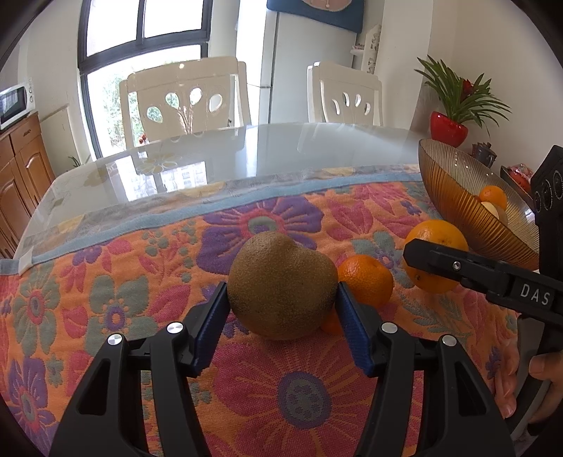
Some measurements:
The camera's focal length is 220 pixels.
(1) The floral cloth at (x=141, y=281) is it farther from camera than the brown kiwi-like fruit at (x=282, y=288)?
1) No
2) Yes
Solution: 2
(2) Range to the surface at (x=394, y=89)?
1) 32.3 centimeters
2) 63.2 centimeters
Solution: 2
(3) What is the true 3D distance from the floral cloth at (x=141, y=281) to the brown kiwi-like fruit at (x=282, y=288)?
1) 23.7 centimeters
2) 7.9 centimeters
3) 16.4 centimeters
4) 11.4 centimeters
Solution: 4
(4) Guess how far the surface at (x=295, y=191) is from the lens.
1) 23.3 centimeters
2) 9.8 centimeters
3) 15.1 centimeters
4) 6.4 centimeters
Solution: 1
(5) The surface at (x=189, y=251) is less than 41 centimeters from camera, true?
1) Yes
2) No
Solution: 1
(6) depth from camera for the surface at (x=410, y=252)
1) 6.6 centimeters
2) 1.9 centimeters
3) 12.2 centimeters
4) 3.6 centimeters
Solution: 3
